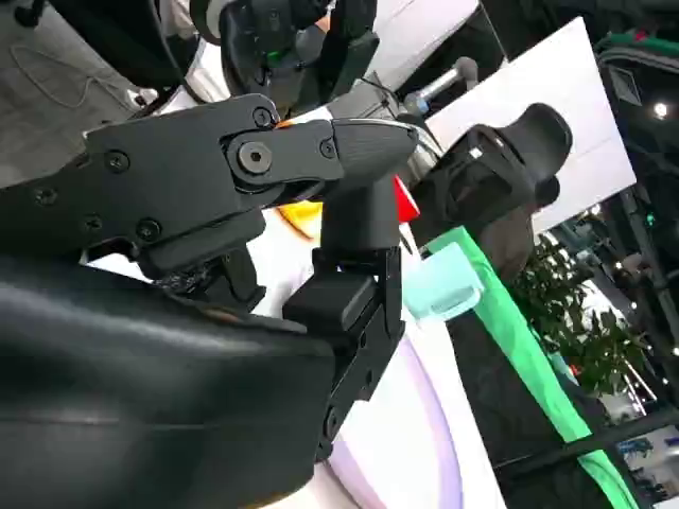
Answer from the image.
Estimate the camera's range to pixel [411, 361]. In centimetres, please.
36.5 cm.

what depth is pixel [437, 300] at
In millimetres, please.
488 mm.

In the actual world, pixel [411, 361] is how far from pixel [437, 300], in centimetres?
13.9 cm.

